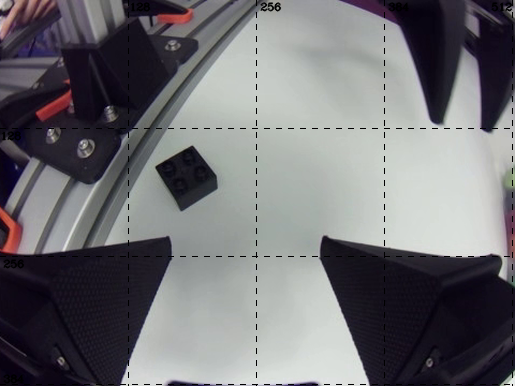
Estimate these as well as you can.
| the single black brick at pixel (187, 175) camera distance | 159 millimetres. |
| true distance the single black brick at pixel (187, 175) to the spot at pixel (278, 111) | 110 millimetres. |
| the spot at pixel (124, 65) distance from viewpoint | 121 millimetres. |
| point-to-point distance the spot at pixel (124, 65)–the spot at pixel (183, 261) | 133 millimetres. |
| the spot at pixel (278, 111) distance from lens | 218 millimetres. |
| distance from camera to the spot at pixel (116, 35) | 107 millimetres. |
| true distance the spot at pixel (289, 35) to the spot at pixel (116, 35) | 259 millimetres. |
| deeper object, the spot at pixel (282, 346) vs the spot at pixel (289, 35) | The spot at pixel (289, 35). |
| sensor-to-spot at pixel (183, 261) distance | 152 millimetres. |
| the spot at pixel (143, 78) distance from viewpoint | 139 millimetres. |
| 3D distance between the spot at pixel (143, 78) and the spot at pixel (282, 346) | 199 millimetres. |
